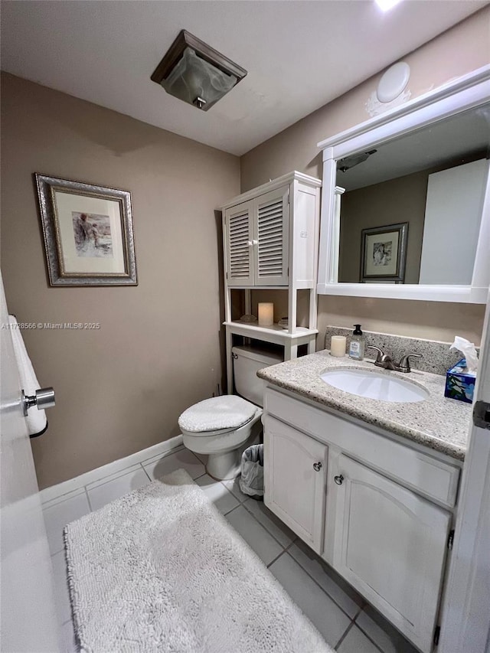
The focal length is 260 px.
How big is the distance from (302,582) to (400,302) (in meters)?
1.29

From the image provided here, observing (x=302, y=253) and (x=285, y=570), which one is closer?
(x=285, y=570)

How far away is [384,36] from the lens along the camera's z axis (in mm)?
1029

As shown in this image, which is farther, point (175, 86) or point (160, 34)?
point (175, 86)

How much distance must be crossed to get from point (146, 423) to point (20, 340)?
910mm

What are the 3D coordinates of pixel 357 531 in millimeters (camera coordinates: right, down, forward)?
(394, 715, 913)

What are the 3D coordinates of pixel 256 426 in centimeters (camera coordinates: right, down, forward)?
(7, 61, 159)

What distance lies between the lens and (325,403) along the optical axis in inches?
36.4

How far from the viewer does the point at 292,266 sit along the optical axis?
144 cm

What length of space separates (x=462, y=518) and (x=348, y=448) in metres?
0.33

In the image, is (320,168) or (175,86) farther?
(320,168)

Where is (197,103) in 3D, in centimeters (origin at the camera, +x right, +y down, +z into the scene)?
(-23, -111, 130)

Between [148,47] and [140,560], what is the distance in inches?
86.2

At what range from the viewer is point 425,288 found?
113cm

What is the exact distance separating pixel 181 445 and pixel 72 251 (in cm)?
148

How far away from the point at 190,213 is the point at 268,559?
1.98 meters

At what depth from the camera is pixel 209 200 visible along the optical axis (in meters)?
1.88

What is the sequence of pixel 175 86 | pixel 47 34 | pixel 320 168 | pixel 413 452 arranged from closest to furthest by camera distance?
pixel 413 452 < pixel 47 34 < pixel 175 86 < pixel 320 168

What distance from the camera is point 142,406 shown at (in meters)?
1.76

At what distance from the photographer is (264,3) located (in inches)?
35.8

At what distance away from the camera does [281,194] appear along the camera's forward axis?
1435mm

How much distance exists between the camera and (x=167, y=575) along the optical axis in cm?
111

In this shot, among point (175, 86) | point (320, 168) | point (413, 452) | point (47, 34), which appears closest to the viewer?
point (413, 452)
